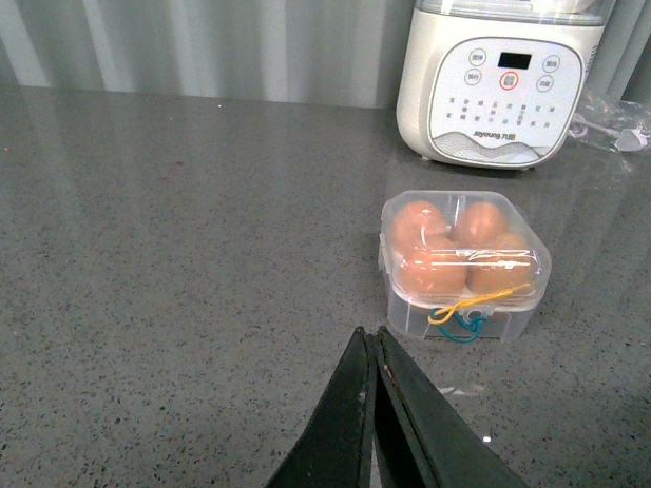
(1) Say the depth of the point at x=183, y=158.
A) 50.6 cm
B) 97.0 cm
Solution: A) 50.6 cm
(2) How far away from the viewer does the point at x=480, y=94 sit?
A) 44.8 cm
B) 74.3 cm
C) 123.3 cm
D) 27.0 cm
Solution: A) 44.8 cm
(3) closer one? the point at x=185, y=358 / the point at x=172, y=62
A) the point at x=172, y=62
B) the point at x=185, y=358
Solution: B) the point at x=185, y=358
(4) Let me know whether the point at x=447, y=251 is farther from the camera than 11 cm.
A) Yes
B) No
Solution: A) Yes
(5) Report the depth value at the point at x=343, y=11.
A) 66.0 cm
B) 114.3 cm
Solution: A) 66.0 cm
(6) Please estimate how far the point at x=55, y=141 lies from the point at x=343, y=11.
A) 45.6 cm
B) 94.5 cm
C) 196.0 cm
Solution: A) 45.6 cm
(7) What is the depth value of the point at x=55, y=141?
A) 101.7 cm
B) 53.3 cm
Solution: B) 53.3 cm
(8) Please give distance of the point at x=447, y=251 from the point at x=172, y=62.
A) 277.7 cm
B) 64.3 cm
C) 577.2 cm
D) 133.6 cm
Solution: B) 64.3 cm
